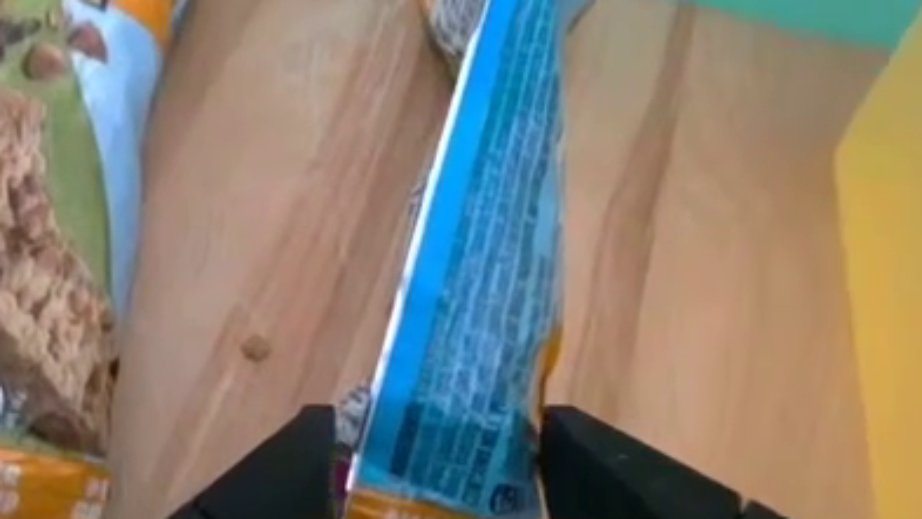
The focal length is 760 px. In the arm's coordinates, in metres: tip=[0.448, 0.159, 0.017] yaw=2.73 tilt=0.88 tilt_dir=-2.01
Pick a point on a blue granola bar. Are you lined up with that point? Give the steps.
Blue granola bar: at (470, 336)
Spot straight below the gripper: (441, 433)
Error right in the picture ≈ 0.003 m
Error up in the picture ≈ 0.012 m
Picture right, in the arm's axes = (cos(yaw), sin(yaw)) = (cos(2.73), sin(2.73)) = (-0.916, 0.400)
Picture up, in the arm's axes = (-sin(yaw), cos(yaw)) = (-0.400, -0.916)
Move = error right × picture right + error up × picture up = 0.003 × (-0.916, 0.400) + 0.012 × (-0.400, -0.916) = (-0.008, -0.010) m
Goal = tip + move = (0.448, 0.159) + (-0.008, -0.010) = (0.440, 0.149) m
Length of the move = √((-0.008)² + (-0.010)²) = 0.013 m
Lined up (within 0.02 m)? 0.013 < 0.02, so yes
